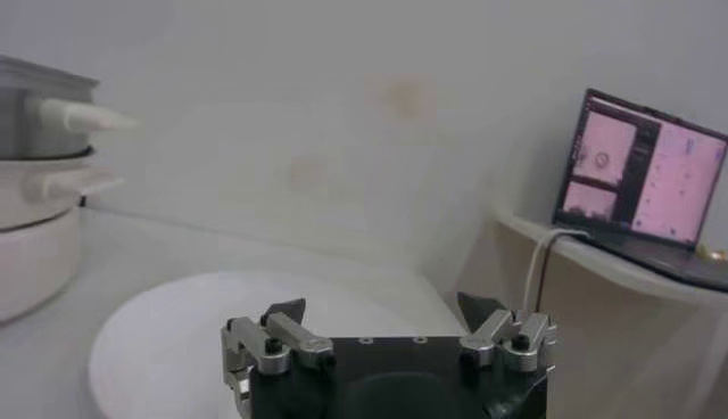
The Euclidean distance from the spot at pixel (397, 73) to the open laptop near (643, 183) measures 524 millimetres.
The camera sees the open laptop near (643, 183) at a depth of 730 millimetres.
Of the spot at pixel (598, 327) and the spot at pixel (48, 289), nearest the camera position is the spot at pixel (48, 289).
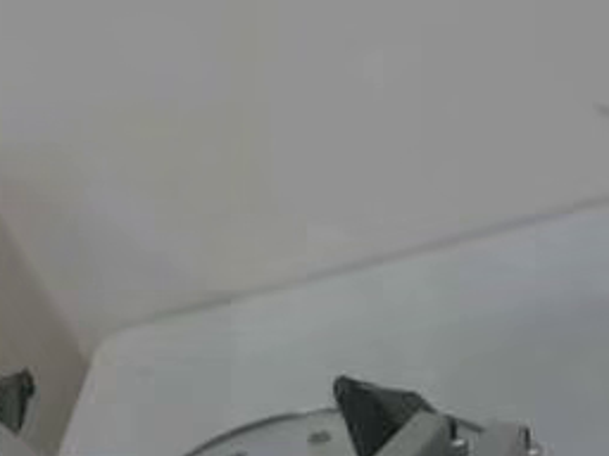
The Euclidean distance from the spot at pixel (431, 134) to the spot at pixel (120, 350) measures 335 millimetres.
The camera sees the spot at pixel (91, 27) at a depth of 648 millimetres.
Of the spot at pixel (427, 281) and the spot at pixel (548, 426), nearest the camera position is the spot at pixel (548, 426).
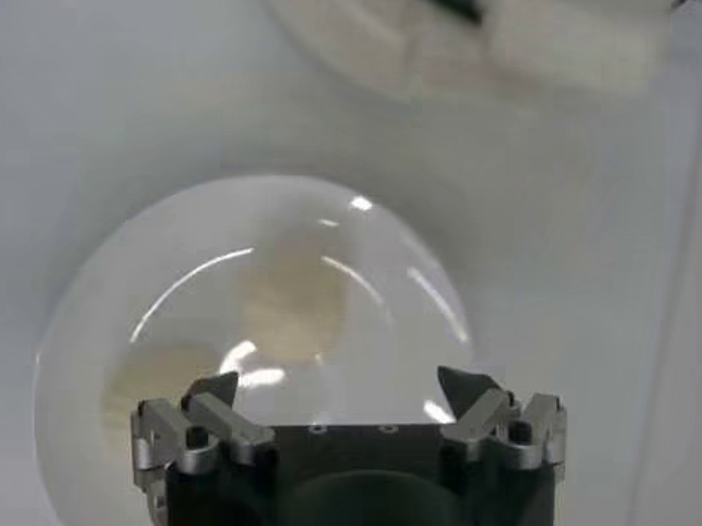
The Euclidean distance from the plate near (63, 357) to the baozi near (295, 299) measures 159 millimetres.
The camera sees the spot at pixel (601, 360) at a depth of 459 millimetres.
Of the plate near (63, 357) and the baozi near (295, 299), nearest the camera position is the plate.
